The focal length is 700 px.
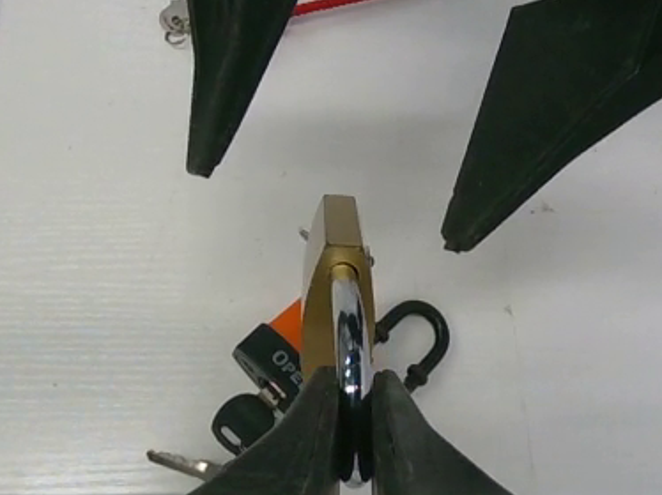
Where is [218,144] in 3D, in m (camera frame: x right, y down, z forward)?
(-0.026, -0.024, 0.167)

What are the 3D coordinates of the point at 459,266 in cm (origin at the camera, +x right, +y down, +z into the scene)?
(6.2, 0.9, 33.1)

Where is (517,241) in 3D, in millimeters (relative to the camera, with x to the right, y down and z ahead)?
(93, -3, 342)

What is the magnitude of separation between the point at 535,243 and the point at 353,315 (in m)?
0.227

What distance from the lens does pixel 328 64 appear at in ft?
1.174

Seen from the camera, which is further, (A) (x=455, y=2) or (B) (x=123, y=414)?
(A) (x=455, y=2)

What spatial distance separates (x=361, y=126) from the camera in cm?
34.9

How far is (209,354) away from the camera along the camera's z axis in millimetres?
294

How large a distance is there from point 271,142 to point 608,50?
0.191 m

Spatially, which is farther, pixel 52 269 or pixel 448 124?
pixel 448 124

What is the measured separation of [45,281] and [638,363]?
0.905ft

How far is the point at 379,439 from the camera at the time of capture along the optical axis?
10.0cm

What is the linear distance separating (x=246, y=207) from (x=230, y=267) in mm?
30

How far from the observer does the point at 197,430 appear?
282mm

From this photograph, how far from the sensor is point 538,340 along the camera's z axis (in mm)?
325

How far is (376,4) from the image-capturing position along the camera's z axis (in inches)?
14.87

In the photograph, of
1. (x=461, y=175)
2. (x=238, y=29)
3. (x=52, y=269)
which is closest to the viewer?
(x=238, y=29)

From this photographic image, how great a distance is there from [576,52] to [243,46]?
8.9 centimetres

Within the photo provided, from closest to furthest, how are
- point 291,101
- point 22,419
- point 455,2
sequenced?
point 22,419
point 291,101
point 455,2

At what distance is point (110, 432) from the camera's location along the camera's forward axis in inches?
10.87

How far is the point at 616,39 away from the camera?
171mm

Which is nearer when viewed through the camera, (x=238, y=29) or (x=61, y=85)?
(x=238, y=29)

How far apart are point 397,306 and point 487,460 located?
7.9cm
